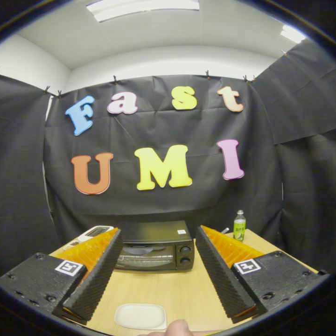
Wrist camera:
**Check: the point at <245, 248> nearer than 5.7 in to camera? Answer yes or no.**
yes

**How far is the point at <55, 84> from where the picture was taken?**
around 1100 mm

